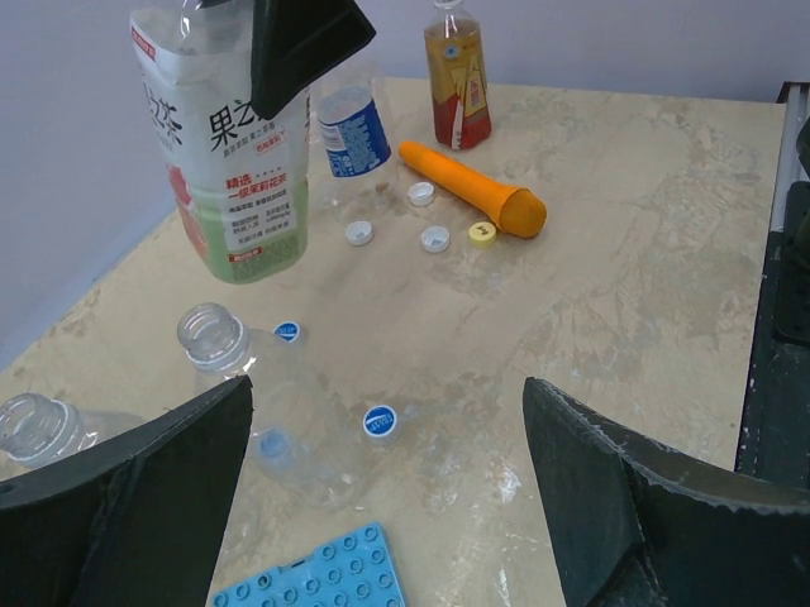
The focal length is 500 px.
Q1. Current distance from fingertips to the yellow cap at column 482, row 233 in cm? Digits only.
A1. 40.1

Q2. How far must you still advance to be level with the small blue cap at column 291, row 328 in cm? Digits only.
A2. 23.5

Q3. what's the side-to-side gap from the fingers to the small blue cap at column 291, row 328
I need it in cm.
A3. 11.2 to the left

